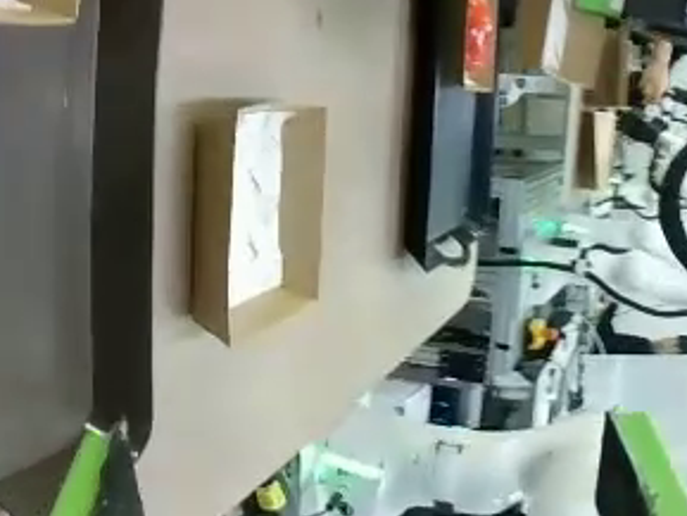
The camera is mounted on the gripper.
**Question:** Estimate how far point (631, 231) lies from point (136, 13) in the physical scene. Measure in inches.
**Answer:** Best guess: 124.6 inches.

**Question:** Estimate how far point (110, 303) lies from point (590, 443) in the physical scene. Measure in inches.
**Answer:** Best guess: 32.3 inches.

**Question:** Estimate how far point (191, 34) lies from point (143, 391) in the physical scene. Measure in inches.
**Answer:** Best guess: 8.4 inches.

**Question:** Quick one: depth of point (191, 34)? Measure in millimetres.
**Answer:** 505 millimetres from the camera.

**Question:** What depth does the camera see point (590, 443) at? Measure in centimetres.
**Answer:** That's 109.1 centimetres.

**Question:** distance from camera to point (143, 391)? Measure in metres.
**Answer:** The camera is 0.450 metres from point (143, 391).

